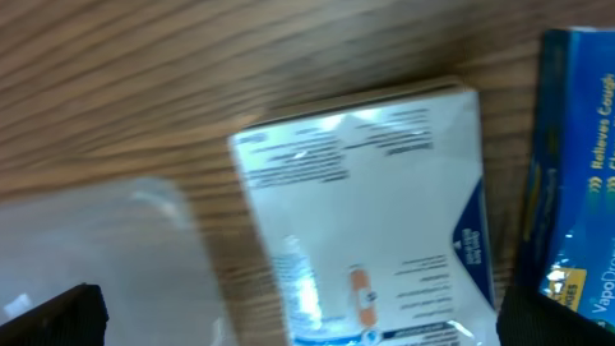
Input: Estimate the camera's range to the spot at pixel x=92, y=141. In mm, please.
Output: 200
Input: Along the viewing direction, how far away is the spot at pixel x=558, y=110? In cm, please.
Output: 13.6
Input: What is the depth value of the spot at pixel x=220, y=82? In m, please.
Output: 0.177
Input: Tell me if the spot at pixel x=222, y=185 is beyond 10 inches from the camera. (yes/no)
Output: No
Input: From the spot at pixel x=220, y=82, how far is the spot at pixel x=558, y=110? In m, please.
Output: 0.128
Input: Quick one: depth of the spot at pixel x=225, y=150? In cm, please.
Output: 18.8
